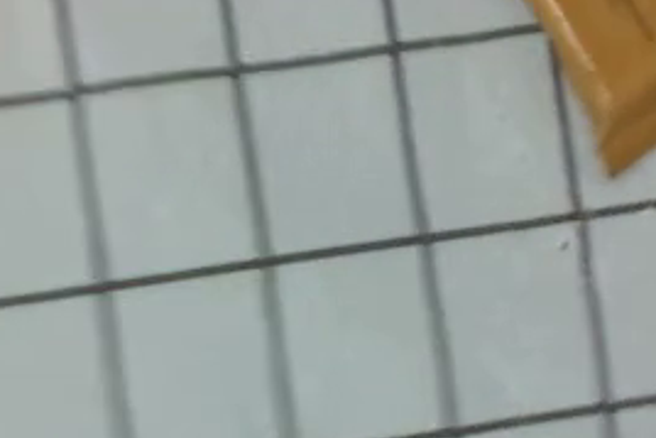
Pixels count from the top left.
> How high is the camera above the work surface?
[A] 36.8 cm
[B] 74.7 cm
A
